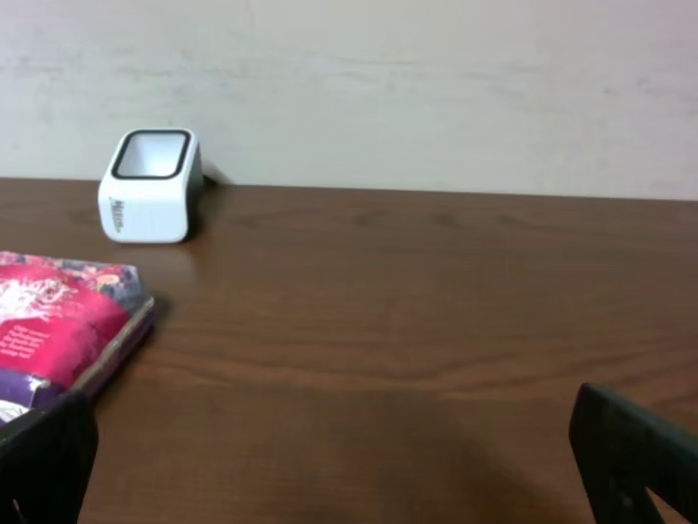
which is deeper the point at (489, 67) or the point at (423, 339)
the point at (489, 67)
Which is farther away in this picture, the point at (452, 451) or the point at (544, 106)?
the point at (544, 106)
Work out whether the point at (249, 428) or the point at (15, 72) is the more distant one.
the point at (15, 72)
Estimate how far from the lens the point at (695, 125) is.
561mm
